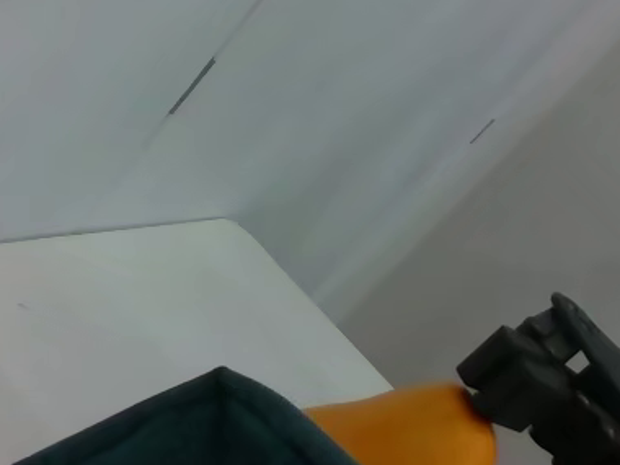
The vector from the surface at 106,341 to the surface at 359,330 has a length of 118.8 cm.
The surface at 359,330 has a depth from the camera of 173.8 cm.
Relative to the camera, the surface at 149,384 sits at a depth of 57.1 cm.
